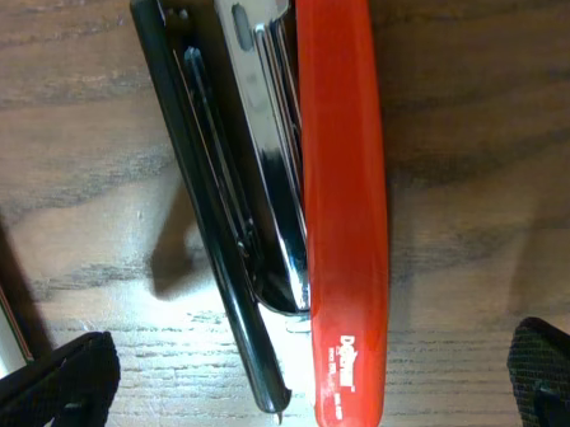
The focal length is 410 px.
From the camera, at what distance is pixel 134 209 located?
0.347 ft

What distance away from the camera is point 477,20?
80 mm

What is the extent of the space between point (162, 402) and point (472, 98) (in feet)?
0.399

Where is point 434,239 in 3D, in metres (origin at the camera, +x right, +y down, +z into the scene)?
(0.036, 0.006, 0.098)

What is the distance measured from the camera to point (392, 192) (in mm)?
95

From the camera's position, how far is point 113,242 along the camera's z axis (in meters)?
0.110

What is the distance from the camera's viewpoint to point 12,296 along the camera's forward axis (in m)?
0.121

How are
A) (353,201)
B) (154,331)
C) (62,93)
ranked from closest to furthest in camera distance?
(353,201), (62,93), (154,331)

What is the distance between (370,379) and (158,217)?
0.064 m

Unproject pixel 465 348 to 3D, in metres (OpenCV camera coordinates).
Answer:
(0.048, 0.036, 0.108)

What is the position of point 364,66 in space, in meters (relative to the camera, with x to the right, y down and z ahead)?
(0.014, -0.025, 0.069)

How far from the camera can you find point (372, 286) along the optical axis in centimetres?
8.1

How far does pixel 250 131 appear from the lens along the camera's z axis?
7.8 cm

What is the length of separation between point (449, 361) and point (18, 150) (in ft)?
0.407

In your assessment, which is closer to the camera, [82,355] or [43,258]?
[82,355]

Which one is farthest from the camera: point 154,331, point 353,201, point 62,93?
point 154,331

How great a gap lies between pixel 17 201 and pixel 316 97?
0.282 feet

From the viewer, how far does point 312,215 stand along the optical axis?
0.077 m

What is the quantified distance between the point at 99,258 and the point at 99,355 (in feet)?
0.097

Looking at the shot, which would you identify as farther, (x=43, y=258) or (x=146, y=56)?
(x=43, y=258)

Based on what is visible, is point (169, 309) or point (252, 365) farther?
point (169, 309)

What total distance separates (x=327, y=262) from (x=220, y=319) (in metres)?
0.048

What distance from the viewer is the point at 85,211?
0.108 meters
